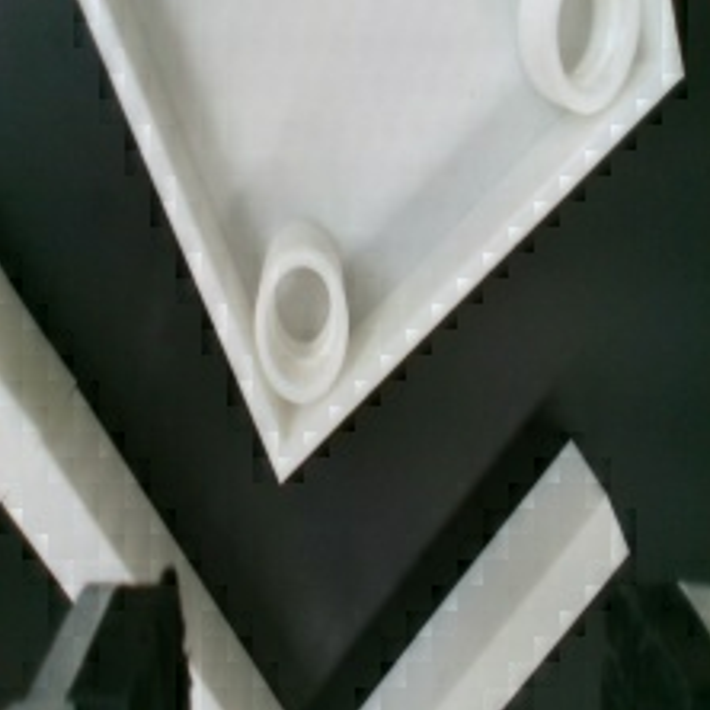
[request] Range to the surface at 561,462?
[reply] 22.2 centimeters
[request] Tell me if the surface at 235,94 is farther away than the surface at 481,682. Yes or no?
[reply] no
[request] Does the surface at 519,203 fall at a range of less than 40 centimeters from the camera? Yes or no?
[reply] yes
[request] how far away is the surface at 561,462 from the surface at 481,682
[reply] 6.4 centimeters
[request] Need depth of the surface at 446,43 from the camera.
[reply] 18.9 centimeters
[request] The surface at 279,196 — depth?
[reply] 19.3 centimeters
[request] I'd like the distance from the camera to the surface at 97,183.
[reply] 18.8 centimeters
